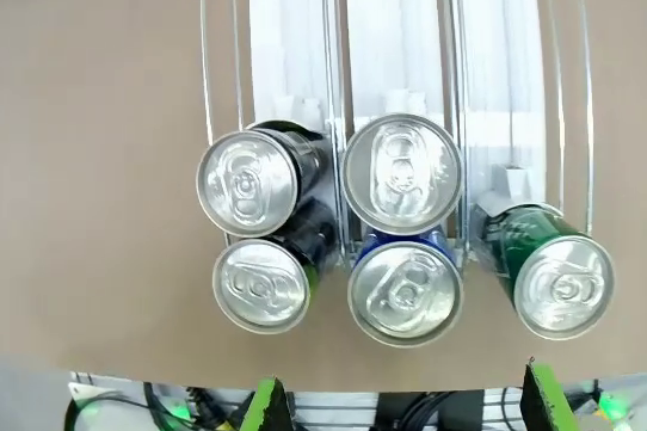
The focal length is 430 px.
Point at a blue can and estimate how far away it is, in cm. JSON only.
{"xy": [405, 284], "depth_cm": 19.1}
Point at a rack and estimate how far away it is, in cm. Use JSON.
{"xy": [352, 48], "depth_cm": 28.4}
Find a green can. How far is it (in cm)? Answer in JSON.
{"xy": [554, 270], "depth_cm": 18.4}
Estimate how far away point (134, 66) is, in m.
0.30
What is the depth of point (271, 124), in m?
0.23
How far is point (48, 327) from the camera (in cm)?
38.7
